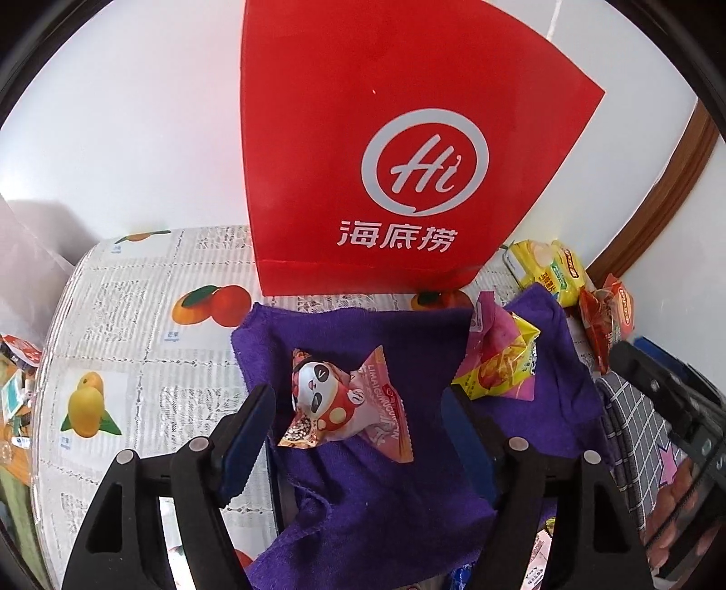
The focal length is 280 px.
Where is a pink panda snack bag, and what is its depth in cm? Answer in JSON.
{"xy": [336, 404], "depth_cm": 16.0}
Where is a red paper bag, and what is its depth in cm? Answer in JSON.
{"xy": [404, 132], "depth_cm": 12.9}
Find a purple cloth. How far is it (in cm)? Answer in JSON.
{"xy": [376, 523], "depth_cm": 16.3}
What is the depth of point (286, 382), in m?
0.196
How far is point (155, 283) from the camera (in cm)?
24.0
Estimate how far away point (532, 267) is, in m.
0.319
